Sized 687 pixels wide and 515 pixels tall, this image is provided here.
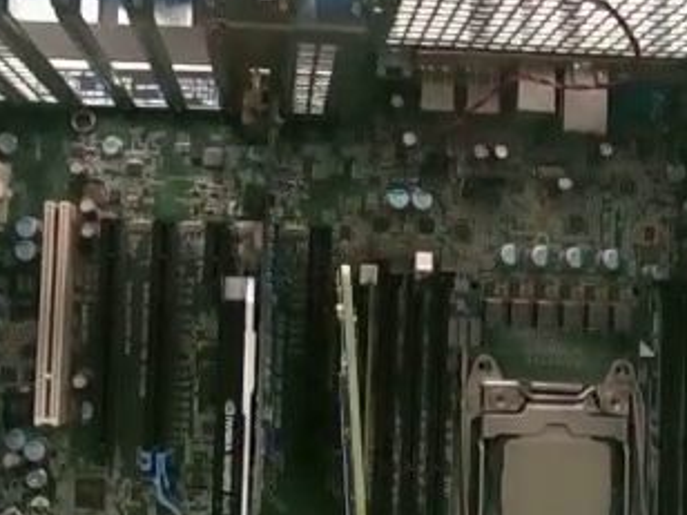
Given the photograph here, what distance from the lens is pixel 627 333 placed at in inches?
14.23

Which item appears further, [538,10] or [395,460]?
[395,460]

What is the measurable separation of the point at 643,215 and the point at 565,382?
0.076 m

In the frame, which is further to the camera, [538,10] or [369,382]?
[369,382]

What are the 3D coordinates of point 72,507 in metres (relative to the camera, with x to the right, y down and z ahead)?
(-0.106, 0.098, 0.339)

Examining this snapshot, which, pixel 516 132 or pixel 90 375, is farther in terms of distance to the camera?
pixel 516 132

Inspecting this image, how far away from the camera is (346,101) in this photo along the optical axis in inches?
12.94

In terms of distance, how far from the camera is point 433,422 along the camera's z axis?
13.77 inches

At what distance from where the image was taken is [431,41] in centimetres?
32.3

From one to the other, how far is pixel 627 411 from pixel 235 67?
203mm

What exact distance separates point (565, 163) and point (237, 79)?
0.144 metres

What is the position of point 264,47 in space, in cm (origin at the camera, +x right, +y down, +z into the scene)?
(-2.4, -6.3, 26.8)

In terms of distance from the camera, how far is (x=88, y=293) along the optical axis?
346mm

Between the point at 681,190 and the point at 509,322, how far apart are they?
0.297ft

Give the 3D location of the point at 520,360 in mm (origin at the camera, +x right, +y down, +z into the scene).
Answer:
(71, 41, 357)

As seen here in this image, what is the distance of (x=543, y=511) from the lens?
1.132 feet

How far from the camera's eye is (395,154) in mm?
361

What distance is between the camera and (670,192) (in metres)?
0.368

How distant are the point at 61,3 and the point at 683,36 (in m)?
0.206

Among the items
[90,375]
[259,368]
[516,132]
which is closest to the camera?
[259,368]

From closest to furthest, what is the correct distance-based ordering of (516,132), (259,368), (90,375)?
(259,368), (90,375), (516,132)

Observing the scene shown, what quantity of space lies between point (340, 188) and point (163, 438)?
12.1 cm

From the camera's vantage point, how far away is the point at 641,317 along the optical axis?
363mm
